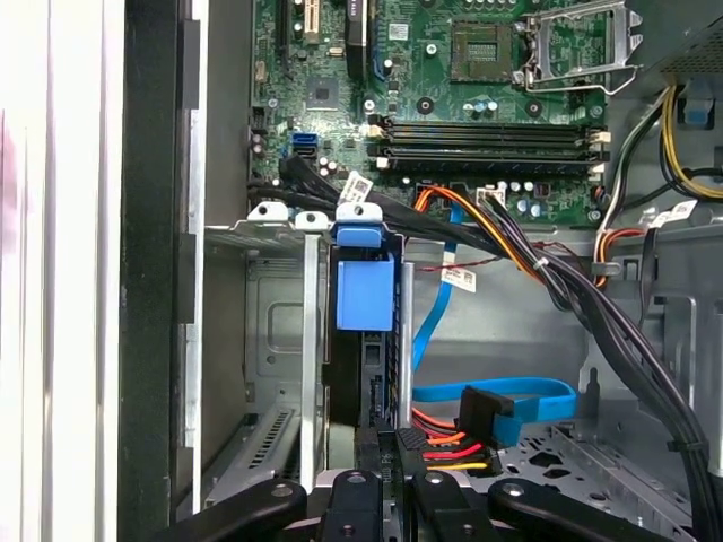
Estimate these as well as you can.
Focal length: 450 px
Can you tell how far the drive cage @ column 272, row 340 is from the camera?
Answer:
32.1 cm
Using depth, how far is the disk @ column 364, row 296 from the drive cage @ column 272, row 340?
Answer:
16.9 cm
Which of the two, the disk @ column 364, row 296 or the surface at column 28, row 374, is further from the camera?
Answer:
the surface at column 28, row 374
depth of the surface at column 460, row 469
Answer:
17.1 cm
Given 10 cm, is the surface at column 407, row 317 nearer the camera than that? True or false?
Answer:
false
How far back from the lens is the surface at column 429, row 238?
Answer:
25.7 cm
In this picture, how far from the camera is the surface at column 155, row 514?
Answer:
15.4 cm
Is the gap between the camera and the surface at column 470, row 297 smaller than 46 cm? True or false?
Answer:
true
